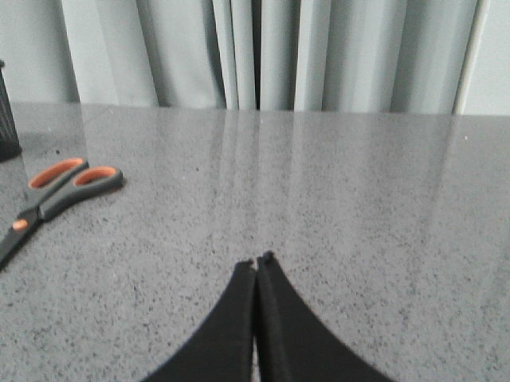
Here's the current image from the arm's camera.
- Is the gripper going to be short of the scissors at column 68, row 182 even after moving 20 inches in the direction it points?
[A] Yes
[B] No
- B
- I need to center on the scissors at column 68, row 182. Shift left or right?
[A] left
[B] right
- A
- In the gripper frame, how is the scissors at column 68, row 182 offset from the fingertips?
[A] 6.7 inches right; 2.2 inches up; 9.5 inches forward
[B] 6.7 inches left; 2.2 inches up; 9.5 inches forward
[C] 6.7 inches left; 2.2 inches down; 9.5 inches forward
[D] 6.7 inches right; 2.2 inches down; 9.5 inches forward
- C
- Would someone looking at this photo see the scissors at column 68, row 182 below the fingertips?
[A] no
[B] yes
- A
